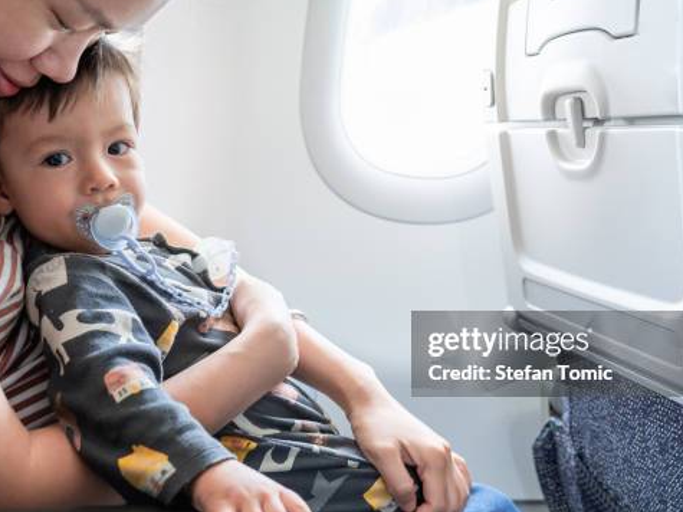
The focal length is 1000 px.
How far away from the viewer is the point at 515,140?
1.56m

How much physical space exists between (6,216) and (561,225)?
2.57 feet

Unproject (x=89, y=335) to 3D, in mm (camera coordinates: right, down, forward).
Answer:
(-241, 76, 951)

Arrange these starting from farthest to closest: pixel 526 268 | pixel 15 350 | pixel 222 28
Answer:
pixel 222 28, pixel 526 268, pixel 15 350

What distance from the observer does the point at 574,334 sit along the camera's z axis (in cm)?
147

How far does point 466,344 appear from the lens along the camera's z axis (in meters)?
2.24

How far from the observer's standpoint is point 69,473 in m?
0.93

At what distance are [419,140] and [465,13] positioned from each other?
0.95 feet

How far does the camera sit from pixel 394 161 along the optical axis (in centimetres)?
211

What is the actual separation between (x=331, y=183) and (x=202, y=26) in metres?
0.41

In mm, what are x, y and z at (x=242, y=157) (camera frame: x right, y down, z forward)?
(-206, -204, 2067)

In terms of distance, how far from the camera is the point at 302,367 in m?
1.24

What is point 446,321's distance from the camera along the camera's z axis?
2213 millimetres

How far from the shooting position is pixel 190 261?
1242 millimetres

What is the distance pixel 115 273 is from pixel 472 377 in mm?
1305

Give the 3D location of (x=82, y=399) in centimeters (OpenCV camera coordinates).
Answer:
(-24, 13, 92)

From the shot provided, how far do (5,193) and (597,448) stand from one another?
3.06 feet

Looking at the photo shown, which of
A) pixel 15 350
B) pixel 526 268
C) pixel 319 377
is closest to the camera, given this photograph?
pixel 15 350

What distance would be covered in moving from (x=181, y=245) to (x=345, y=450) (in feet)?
1.17

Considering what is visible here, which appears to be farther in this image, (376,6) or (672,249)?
(376,6)

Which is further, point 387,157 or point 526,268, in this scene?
point 387,157

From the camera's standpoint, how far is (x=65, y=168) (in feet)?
3.48

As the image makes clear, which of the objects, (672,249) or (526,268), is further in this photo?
(526,268)
